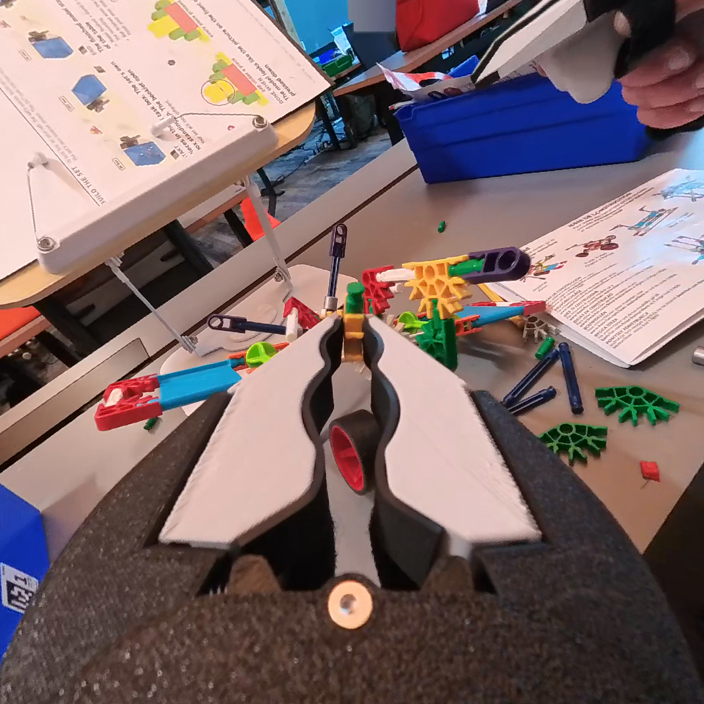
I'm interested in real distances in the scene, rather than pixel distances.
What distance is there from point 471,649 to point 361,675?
14 mm

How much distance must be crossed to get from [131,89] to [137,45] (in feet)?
0.16

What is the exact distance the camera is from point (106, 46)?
1.159 ft

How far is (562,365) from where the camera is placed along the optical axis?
0.24 meters

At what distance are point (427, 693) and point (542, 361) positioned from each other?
23.7 cm

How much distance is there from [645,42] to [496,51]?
0.09 meters

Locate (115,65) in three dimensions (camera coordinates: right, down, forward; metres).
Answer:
(-0.209, -0.253, 0.349)

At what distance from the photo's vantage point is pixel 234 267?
25.22 inches

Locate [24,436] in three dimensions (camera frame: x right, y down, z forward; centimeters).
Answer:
(-41.0, 10.7, 49.0)

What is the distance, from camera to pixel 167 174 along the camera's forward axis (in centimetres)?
30.5

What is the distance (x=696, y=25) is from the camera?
8.82 inches

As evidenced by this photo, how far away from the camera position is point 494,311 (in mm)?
261

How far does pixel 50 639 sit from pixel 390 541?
5.4 cm

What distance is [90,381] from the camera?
1.754ft

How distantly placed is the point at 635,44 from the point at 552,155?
0.23m

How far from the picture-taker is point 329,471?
25.8 centimetres

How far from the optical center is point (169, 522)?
6.6cm

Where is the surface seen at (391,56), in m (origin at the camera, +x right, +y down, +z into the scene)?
(0.264, -1.933, 2.547)
